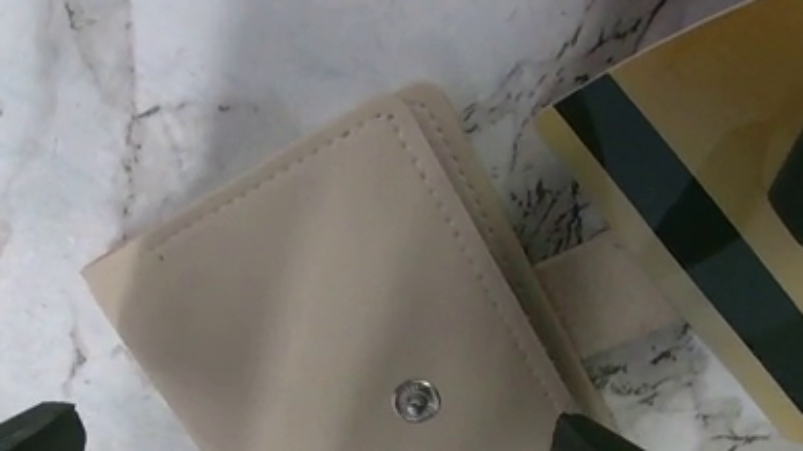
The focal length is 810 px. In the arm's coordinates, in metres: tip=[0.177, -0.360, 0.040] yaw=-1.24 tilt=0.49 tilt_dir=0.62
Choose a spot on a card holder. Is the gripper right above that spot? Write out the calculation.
Card holder: pixel (342, 321)
Spot straight below the gripper: (319, 395)
Gap right in the image ≈ 0.004 m
Gap up in the image ≈ 0.015 m
Image right, in the arm's axes = (cos(yaw), sin(yaw)) = (cos(-1.24), sin(-1.24)) = (0.325, -0.946)
Image up, in the arm's axes = (-sin(yaw), cos(yaw)) = (0.946, 0.325)
Move = gap right × image right + gap up × image up = 0.004 × (0.325, -0.946) + 0.015 × (0.946, 0.325) = (0.015, 0.001) m
Goal = tip + move = (0.177, -0.360) + (0.015, 0.001) = (0.192, -0.359) m
Distance to move = √(0.015² + 0.001²) = 0.015 m
Lined up (within 0.02 m)? 0.015 < 0.02, so yes
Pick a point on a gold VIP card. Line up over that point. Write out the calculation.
Gold VIP card: pixel (677, 141)
Spot straight below the gripper: (319, 395)
Gap right in the image ≈ 0.058 m
Gap up in the image ≈ 0.050 m
Image right, in the arm's axes = (cos(yaw), sin(yaw)) = (cos(-1.24), sin(-1.24)) = (0.325, -0.946)
Image up, in the arm's axes = (-sin(yaw), cos(yaw)) = (0.946, 0.325)
Move = gap right × image right + gap up × image up = 0.058 × (0.325, -0.946) + 0.050 × (0.946, 0.325) = (0.066, -0.039) m
Goal = tip + move = (0.177, -0.360) + (0.066, -0.039) = (0.243, -0.399) m
Distance to move = √(0.066² + (-0.039)²) = 0.077 m
Already lined up (within 0.02 m)? 0.077 ≥ 0.02, so no
